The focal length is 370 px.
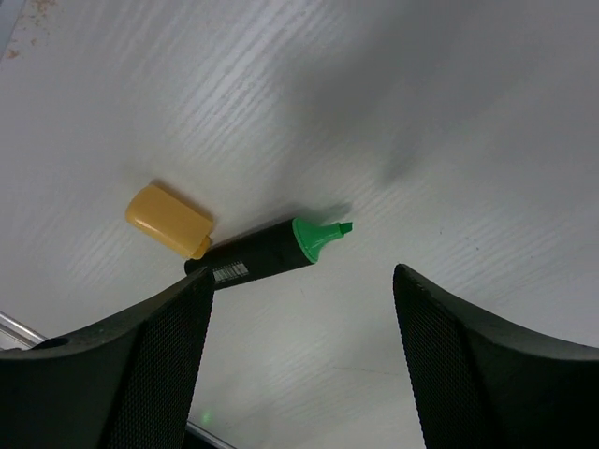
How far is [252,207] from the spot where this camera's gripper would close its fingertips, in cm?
5.9

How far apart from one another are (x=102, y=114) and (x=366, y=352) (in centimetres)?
20.7

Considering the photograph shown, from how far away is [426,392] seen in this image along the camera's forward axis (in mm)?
107

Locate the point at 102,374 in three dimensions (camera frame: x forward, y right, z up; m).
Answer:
(0.069, -0.038, -0.028)

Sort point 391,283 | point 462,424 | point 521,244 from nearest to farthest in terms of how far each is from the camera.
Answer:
point 462,424 < point 521,244 < point 391,283

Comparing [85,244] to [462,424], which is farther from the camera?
[85,244]

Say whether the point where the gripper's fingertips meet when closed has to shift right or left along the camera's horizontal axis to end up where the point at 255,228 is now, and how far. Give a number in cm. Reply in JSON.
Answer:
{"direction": "left", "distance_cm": 2.5}

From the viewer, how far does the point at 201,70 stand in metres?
0.160

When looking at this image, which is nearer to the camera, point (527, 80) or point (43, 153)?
point (527, 80)

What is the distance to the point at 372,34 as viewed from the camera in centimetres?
14.5

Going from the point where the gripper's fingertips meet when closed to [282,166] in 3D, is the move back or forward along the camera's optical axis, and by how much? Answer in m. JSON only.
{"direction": "forward", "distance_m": 0.030}

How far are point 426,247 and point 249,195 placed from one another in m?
0.097

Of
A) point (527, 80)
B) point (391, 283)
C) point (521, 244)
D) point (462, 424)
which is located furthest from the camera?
point (391, 283)

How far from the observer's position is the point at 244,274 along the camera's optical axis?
0.202 m

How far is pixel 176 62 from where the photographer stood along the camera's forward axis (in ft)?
0.521

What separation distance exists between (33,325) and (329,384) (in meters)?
0.224

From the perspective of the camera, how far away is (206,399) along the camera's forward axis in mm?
295

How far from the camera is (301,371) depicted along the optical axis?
0.262 meters

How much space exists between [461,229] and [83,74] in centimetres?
19.6

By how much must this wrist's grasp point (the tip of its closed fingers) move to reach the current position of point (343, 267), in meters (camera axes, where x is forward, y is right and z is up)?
(0.059, 0.023, -0.005)

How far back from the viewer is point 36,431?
2.24 inches

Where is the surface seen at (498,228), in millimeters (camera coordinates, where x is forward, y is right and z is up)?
(183, 97, -1)

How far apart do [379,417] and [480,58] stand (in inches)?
10.01

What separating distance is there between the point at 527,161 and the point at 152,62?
0.173 metres

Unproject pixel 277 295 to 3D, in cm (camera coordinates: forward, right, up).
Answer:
(22.5, -1.7, -4.2)

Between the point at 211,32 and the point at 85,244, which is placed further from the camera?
the point at 85,244

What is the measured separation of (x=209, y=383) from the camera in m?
0.282
